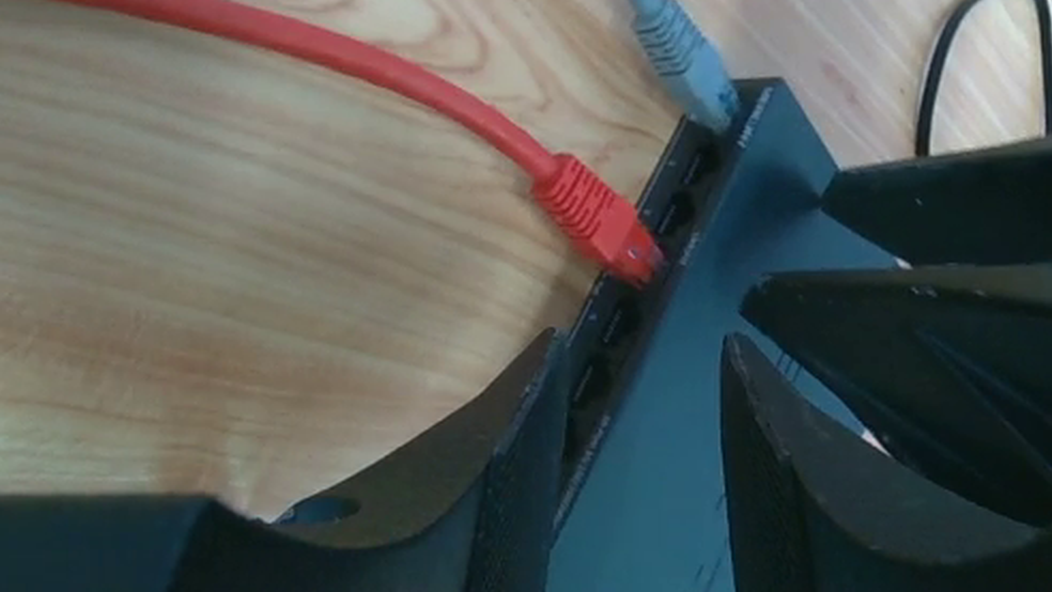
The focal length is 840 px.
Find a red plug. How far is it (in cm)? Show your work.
Position in the image: (593, 214)
Opposite edges: (578, 246), (622, 197)
Size in the image = √((622 - 578)² + (246 - 197)²) = 66 px
Actual size ≈ 1.4 cm
Distance = focal length · actual size / size in the image = 840 · 1.4 / 66 = 17.8 cm
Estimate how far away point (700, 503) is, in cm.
18.9
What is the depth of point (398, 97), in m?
0.15
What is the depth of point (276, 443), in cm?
14.2
